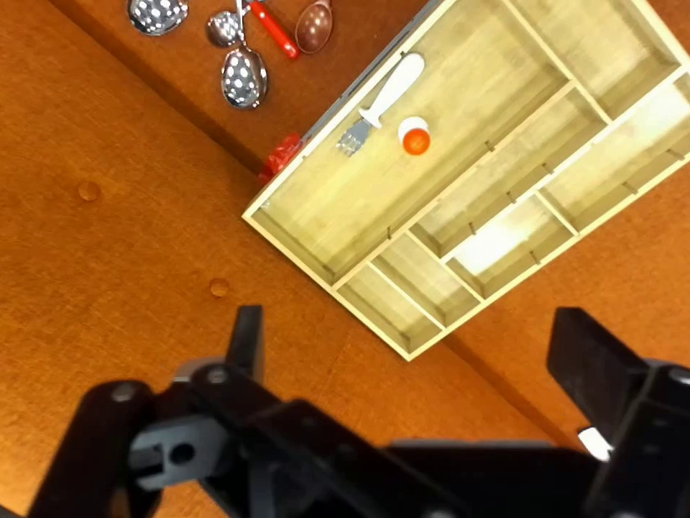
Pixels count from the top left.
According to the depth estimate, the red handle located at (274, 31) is 69 centimetres from the camera.
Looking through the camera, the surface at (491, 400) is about 87 centimetres away.
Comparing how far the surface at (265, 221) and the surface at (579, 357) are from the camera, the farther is the surface at (265, 221).
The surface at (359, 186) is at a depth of 66 centimetres.
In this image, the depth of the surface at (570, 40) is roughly 56 centimetres.
